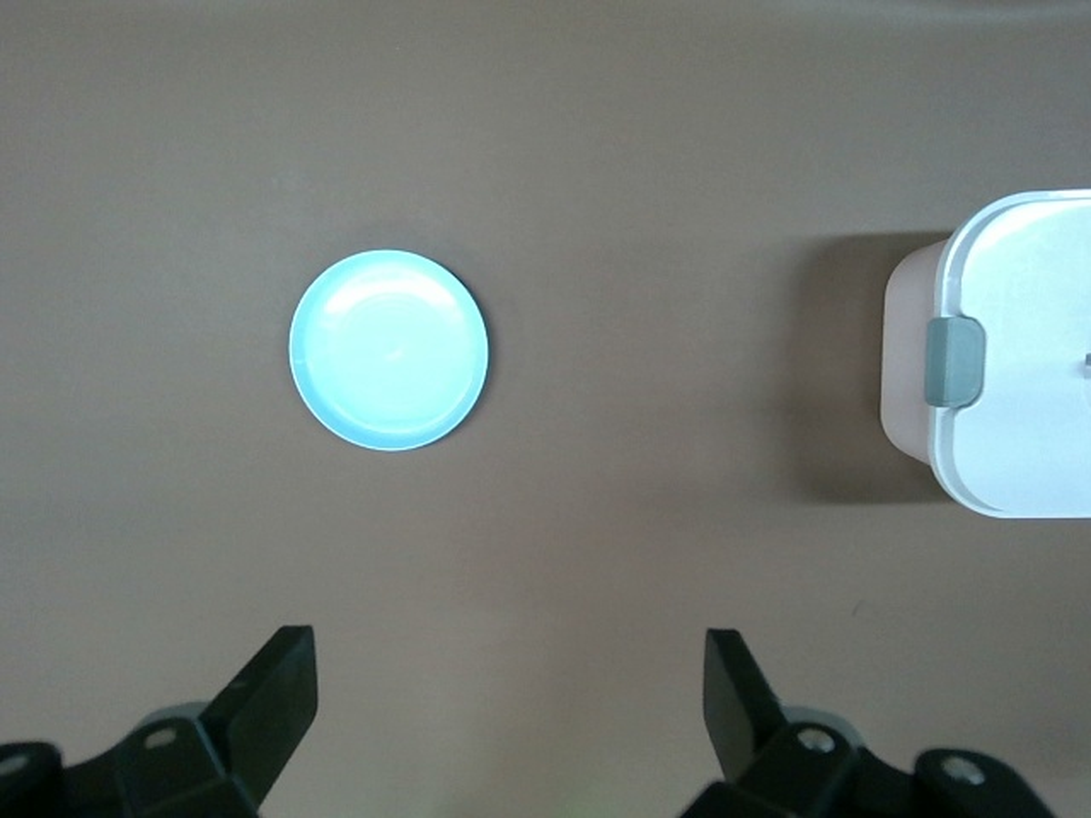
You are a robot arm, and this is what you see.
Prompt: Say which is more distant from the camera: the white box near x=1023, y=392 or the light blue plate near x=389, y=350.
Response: the light blue plate

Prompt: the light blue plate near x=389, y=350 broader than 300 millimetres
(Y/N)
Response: N

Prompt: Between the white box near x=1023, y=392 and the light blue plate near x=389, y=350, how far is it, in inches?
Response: 20.4 inches

